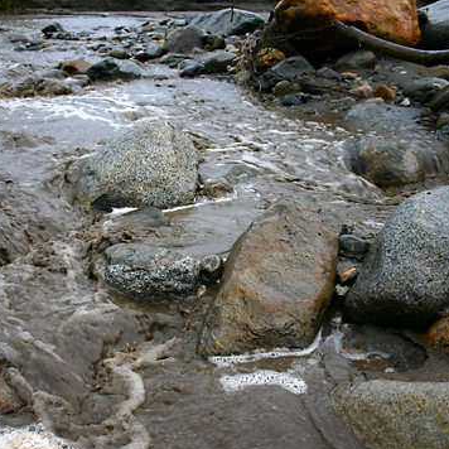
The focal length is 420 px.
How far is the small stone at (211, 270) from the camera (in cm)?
301.4
